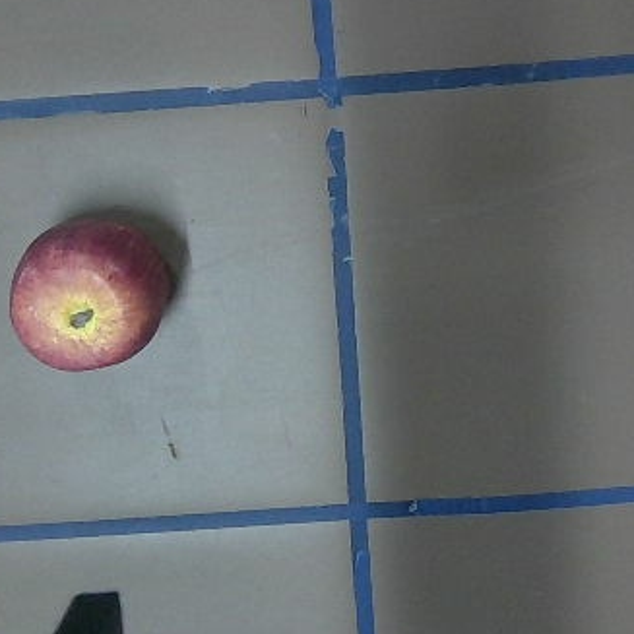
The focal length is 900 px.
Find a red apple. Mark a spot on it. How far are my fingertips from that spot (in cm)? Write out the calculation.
Where the fingertips would meet: at (391, 607), depth ≈ 16.0 cm
Red apple: at (90, 295), depth ≈ 42.2 cm
Forward = object depth - fingertip depth = 42.2 - 16.0 = 26.2 cm
Right of the fingertips ≈ -12.1 cm
Down from the fingertips ≈ -5.2 cm
Distance = sqrt(forward^2 + right^2 + down^2) = sqrt(26.2^2 + (-12.1)^2 + (-5.2)^2) = 29.3 cm
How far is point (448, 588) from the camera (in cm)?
52.2
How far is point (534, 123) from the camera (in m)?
0.466
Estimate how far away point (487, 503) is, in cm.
51.1
